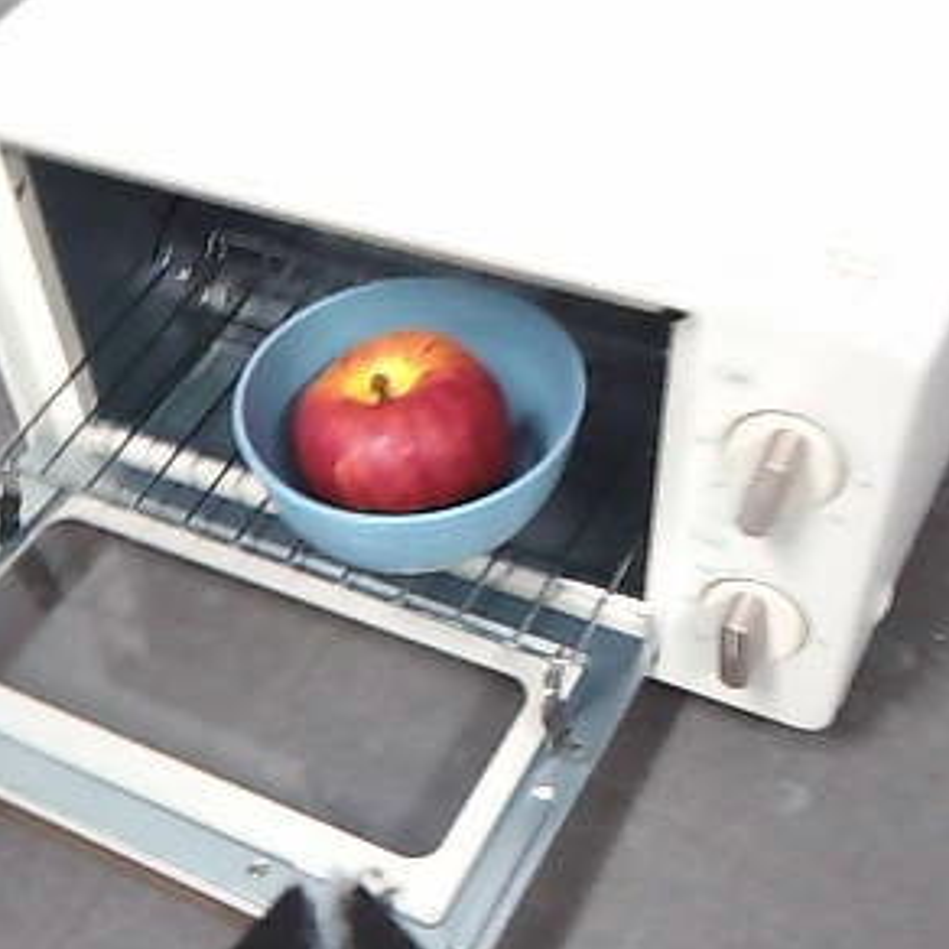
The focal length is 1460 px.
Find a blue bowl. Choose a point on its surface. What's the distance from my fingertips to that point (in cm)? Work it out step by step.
Where the fingertips would meet: at (330, 921), depth ≈ 13.4 cm
Blue bowl: at (411, 541), depth ≈ 48.6 cm
Forward = object depth - fingertip depth = 48.6 - 13.4 = 35.2 cm
Right of the fingertips ≈ 2.6 cm
Down from the fingertips ≈ -5.8 cm
Straight-line distance = √(forward² + right² + down²) = √(35.2² + 2.6² + (-5.8)²) = 35.8 cm
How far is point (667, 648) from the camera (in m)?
0.537
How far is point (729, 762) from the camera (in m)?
0.560
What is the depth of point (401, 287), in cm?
52.0
